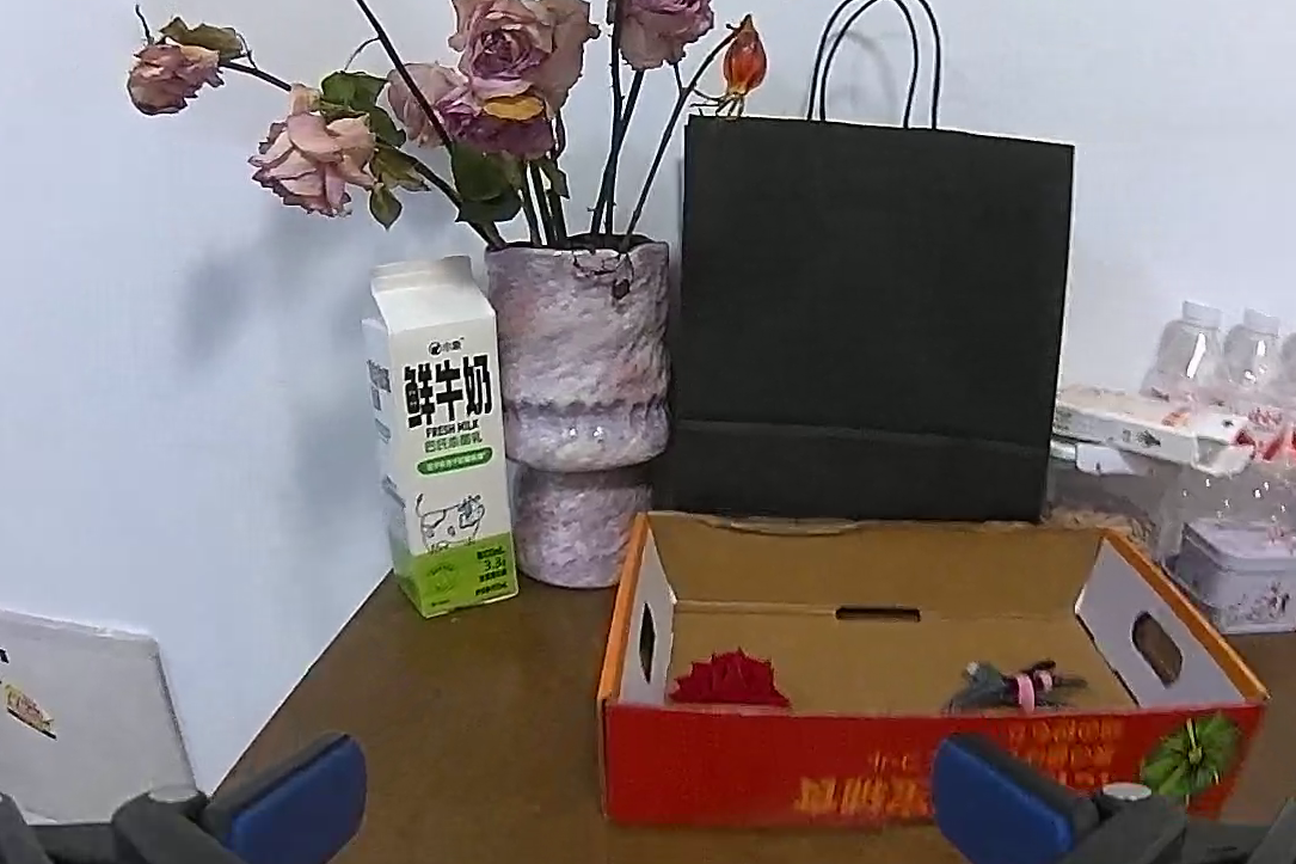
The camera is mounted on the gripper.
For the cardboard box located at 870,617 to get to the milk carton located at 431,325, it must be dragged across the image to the left.
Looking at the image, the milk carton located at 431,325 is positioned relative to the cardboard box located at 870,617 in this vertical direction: up.
